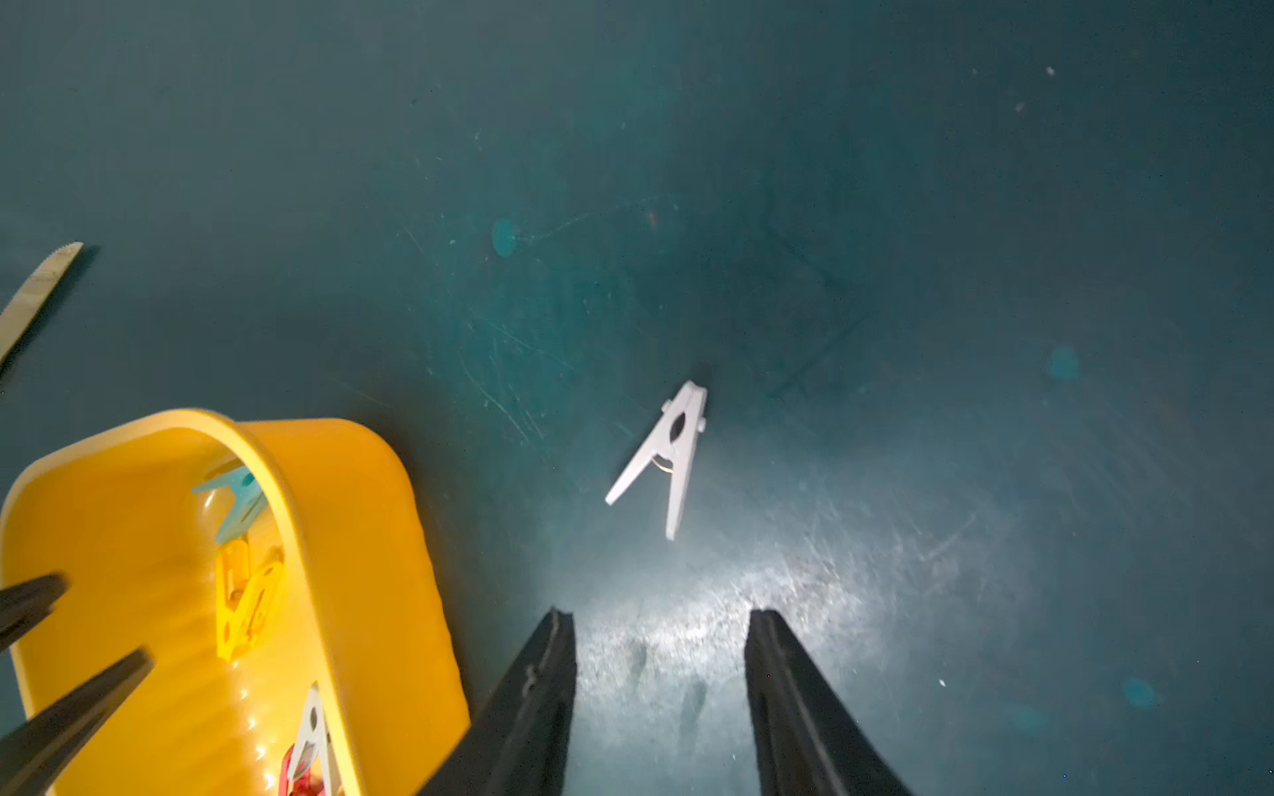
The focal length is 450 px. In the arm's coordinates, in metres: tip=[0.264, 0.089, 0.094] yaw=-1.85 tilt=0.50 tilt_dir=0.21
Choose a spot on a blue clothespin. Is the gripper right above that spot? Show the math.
Blue clothespin: at (249, 499)
Spot straight below the gripper: (706, 525)
Error right in the picture ≈ -0.235 m
Error up in the picture ≈ -0.005 m, ignoring height (the point only appears above the landing spot because of the viewpoint)
Picture right, in the arm's axes = (cos(yaw), sin(yaw)) = (cos(-1.85), sin(-1.85)) = (-0.276, -0.961)
Picture up, in the arm's axes = (-sin(yaw), cos(yaw)) = (0.961, -0.276)
Move = error right · picture right + error up · picture up = -0.235 · (-0.276, -0.961) + (-0.005) · (0.961, -0.276) = (0.060, 0.227) m
Goal = tip + move = (0.264, 0.089) + (0.060, 0.227) = (0.324, 0.316) m
Length of the move = √(0.060² + 0.227²) = 0.235 m
Lined up (within 0.02 m)? 0.235 ≥ 0.02, so no
